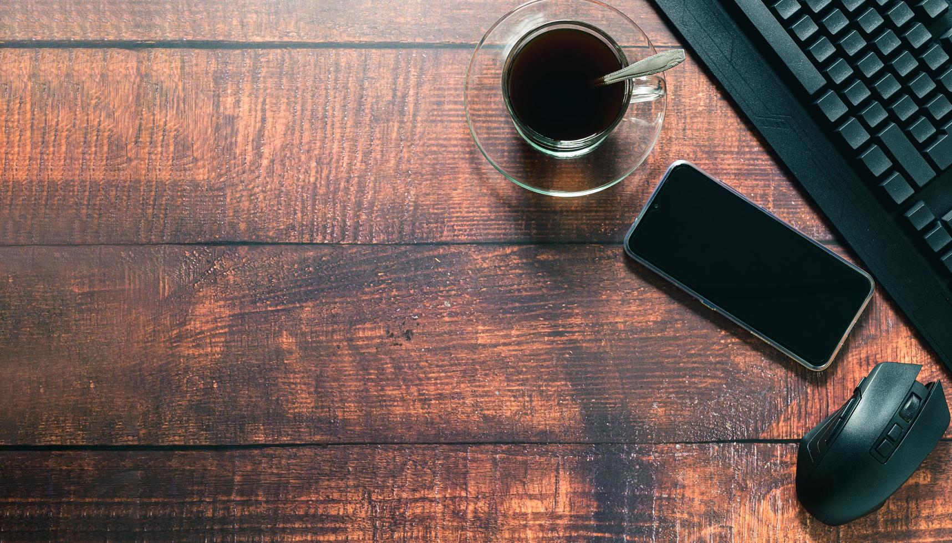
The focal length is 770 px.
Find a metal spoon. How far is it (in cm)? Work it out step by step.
Location: (644, 67)
Edges: (592, 83), (683, 54)
Apparent size = sqrt((683 - 592)^2 + (83 - 54)^2) = 96 px
Physical size: about 5.5 cm
Depth = focal length * physical size / apparent size = 770 * 5.5 / 96 = 44.1 cm
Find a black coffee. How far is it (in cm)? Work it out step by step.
Location: (565, 83)
Edges: (514, 56), (620, 114)
Apparent size = sqrt((620 - 514)^2 + (114 - 56)^2) = 121 px
Physical size: about 7.6 cm
Depth = focal length * physical size / apparent size = 770 * 7.6 / 121 = 48.4 cm
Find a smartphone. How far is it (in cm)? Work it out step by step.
Location: (748, 265)
Edges: (647, 203), (851, 328)
Apparent size = sqrt((851 - 647)^2 + (328 - 203)^2) = 239 px
Physical size: about 16.1 cm
Depth = focal length * physical size / apparent size = 770 * 16.1 / 239 = 51.9 cm
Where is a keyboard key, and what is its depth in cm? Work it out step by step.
Location: (905, 155)
Edges: (884, 128), (928, 182)
Apparent size = sqrt((928 - 884)^2 + (182 - 128)^2) = 70 px
Physical size: about 4.3 cm
Depth = focal length * physical size / apparent size = 770 * 4.3 / 70 = 47.3 cm
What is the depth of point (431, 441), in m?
0.523
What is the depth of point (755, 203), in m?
0.520
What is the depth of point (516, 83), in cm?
48.9
